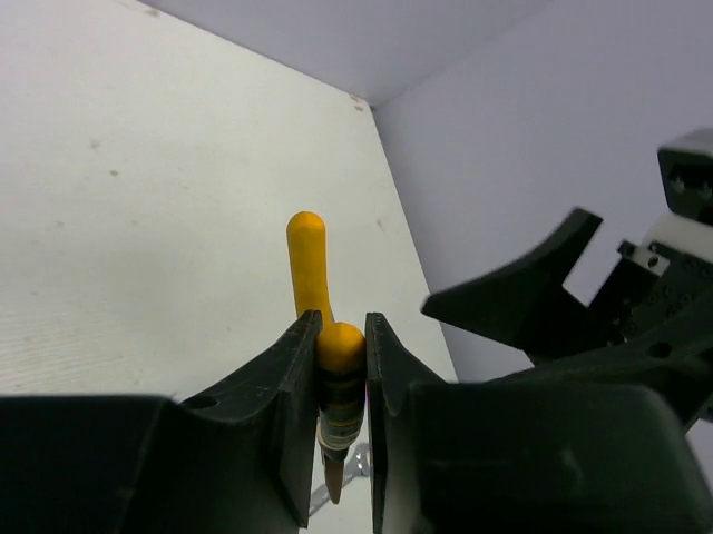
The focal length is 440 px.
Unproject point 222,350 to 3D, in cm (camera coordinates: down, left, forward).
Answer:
(7.4, 13.0, 41.0)

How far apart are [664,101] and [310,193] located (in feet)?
1.762

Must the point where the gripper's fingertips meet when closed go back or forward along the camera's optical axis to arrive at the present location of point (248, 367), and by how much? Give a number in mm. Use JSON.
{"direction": "back", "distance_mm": 55}

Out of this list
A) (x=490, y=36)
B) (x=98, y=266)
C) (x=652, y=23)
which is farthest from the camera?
(x=490, y=36)

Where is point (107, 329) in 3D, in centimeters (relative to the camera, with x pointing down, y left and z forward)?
(4.4, 19.5, 33.4)

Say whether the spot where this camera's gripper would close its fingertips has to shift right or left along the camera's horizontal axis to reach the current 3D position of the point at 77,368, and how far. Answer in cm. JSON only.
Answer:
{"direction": "left", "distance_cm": 19.7}

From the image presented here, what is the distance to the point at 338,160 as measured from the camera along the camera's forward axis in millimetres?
685

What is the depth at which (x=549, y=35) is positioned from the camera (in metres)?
0.708

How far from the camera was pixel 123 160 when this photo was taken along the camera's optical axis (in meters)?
0.387

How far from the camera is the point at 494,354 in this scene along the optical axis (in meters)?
0.789

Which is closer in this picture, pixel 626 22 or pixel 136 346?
pixel 136 346

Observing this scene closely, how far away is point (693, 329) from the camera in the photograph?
0.162 meters

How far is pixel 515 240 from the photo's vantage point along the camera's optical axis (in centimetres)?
75.9

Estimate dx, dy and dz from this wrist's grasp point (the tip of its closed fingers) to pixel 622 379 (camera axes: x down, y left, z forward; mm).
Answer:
(24, -105, 13)

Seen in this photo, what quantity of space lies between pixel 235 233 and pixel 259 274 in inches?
2.00

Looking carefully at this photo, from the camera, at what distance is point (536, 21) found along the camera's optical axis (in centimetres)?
71.8

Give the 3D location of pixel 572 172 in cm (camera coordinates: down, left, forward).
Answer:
(-16.3, -34.6, 70.5)

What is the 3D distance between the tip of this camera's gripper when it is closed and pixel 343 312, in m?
0.430

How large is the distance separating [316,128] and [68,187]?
1.293 ft

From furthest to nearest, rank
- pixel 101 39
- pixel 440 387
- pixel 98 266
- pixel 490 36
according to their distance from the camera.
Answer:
pixel 490 36
pixel 101 39
pixel 98 266
pixel 440 387

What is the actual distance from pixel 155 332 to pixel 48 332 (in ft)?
0.255

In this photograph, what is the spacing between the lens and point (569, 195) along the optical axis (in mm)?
709

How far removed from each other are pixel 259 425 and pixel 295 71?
69.5 cm

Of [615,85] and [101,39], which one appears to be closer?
[101,39]

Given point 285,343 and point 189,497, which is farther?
point 285,343

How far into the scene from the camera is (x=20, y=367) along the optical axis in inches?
11.13

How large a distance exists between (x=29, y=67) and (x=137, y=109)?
8.7 centimetres
